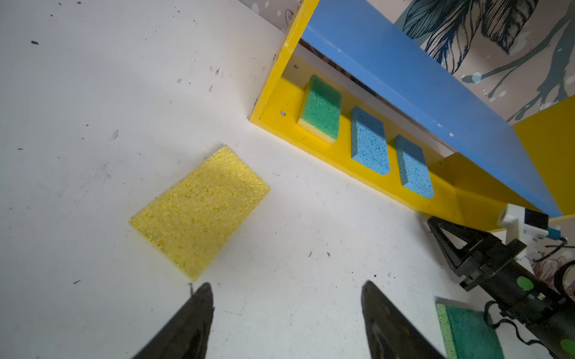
If the coarse yellow rectangular foam sponge @ (199,211) were nudged slightly rightward in the image, would it get farther sideways from the green-topped foam sponge @ (320,109)? Format: JSON
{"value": "no"}

Which would survive longer if the image were gradually cropped from the right: the coarse yellow rectangular foam sponge @ (199,211) or the green-topped foam sponge @ (320,109)? Format: JSON
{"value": "the coarse yellow rectangular foam sponge"}

Does reaching the coarse yellow rectangular foam sponge @ (199,211) with the camera take a longer move than reaching the green-topped foam sponge @ (320,109)? Format: JSON
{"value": "no"}

After mirroring the image top-to-bottom, which would appear higher, the coarse yellow rectangular foam sponge @ (199,211) or the green-topped foam sponge @ (320,109)? Format: JSON
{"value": "the coarse yellow rectangular foam sponge"}

